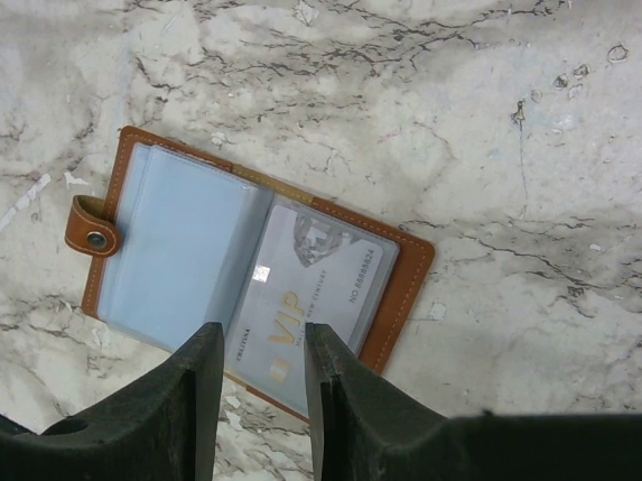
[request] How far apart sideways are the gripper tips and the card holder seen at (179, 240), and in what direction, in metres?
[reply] 0.044 m to the left
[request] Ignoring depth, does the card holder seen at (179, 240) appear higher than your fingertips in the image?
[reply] Yes
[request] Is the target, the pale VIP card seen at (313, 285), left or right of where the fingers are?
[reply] Right
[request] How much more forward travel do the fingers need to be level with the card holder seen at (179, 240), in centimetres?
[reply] 8.1 cm
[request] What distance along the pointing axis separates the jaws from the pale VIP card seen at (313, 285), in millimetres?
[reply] 53 mm
